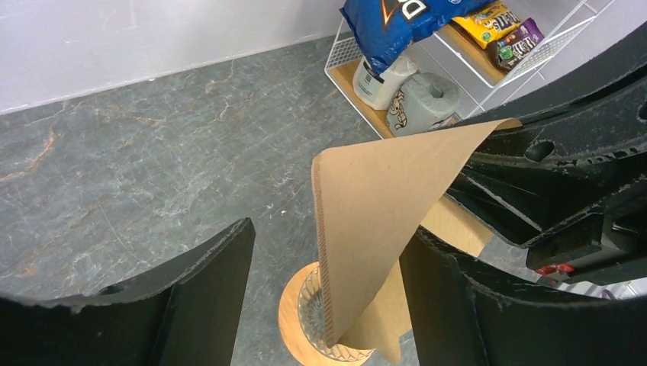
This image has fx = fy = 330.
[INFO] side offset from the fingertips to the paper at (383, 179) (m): right 0.023
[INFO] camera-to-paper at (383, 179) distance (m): 0.128
